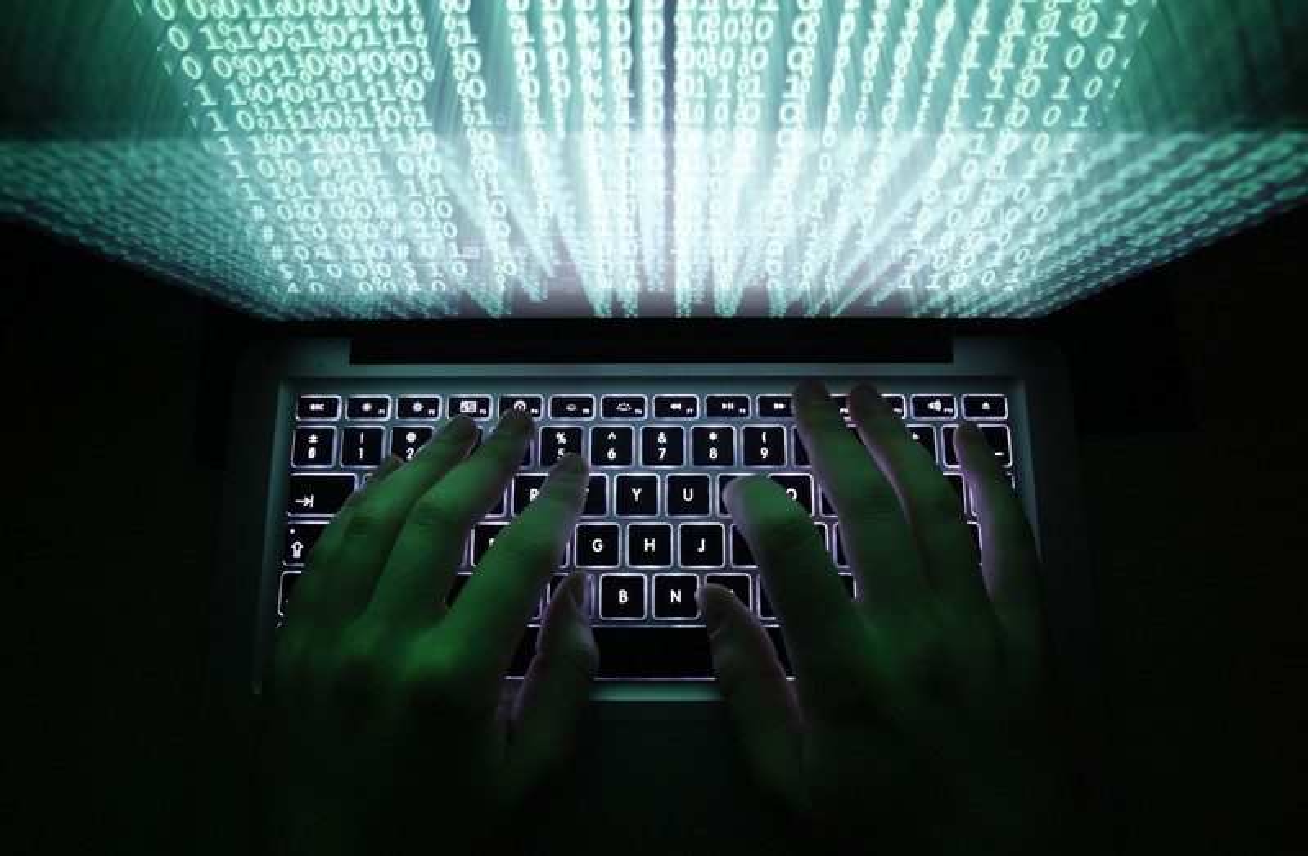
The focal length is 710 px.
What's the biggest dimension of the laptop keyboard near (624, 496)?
26.9 cm

